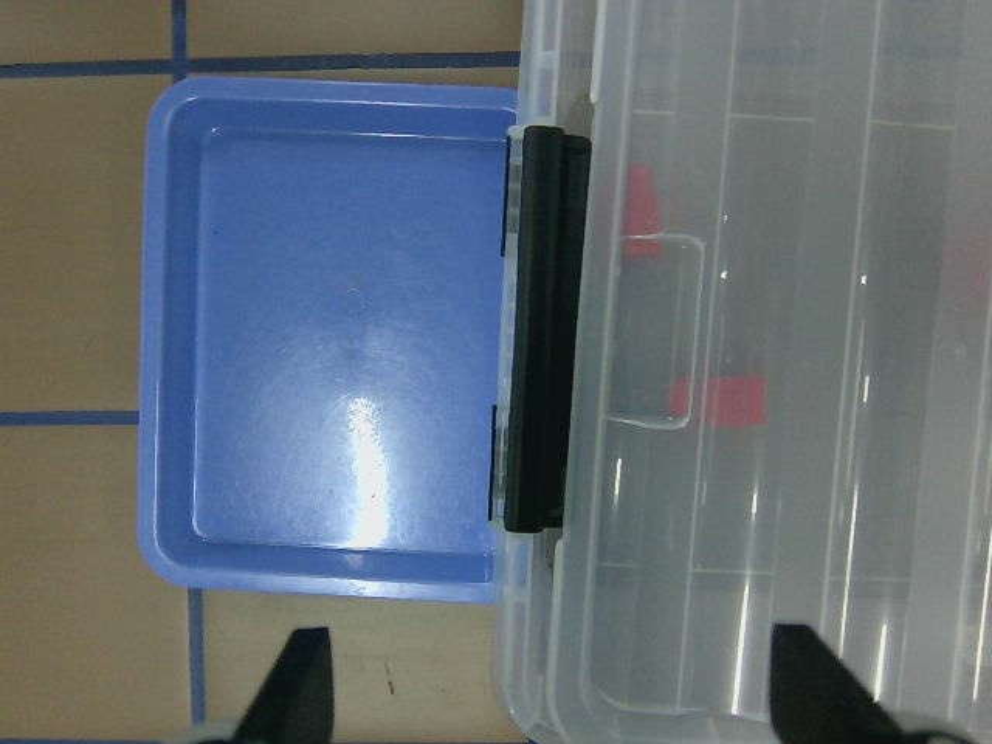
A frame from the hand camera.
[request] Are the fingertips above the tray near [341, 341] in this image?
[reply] no
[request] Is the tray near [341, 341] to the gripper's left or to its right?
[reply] left
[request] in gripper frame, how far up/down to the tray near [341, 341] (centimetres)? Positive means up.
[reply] 4.5
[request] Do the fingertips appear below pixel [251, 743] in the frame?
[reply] no
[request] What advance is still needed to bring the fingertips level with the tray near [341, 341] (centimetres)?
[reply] 33.1
